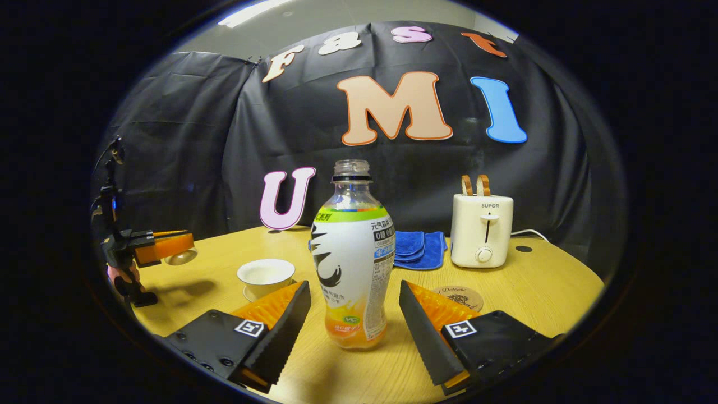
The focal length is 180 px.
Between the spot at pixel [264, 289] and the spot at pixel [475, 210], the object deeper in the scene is the spot at pixel [475, 210].
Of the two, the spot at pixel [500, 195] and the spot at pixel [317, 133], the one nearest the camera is the spot at pixel [500, 195].
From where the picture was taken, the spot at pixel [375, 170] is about 61.5 cm away.
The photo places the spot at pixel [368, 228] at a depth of 11.1 cm.
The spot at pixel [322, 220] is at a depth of 11.6 cm.
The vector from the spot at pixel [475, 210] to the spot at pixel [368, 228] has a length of 29.0 cm.
